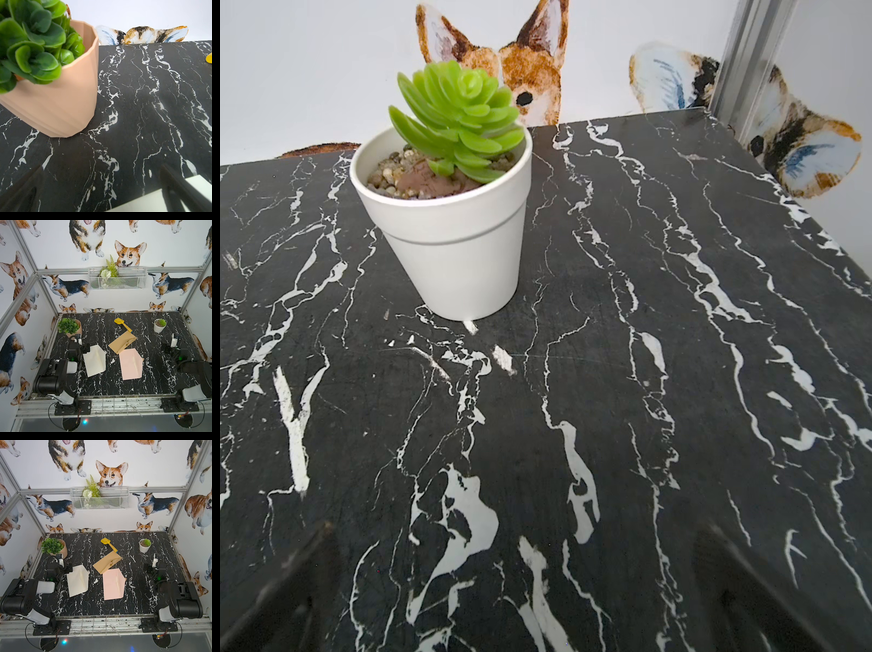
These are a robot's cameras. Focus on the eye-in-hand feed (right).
### What's the as-the-crow-flies distance from the white pot at column 456, row 249 to the spot at column 749, row 167? I need it in millimetres. Format: JSON
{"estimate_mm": 281}

### Give the depth of the spot at column 233, row 117 relative to the camera. I need it in millimetres. Format: JSON
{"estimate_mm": 360}

### Could you estimate how far the white pot at column 456, row 249 is from the camera? I need it in millimetres. Format: JSON
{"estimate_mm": 177}

### Along the viewing direction, how far away is the spot at column 582, row 348? I need it in millimetres. Format: JSON
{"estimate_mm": 214}

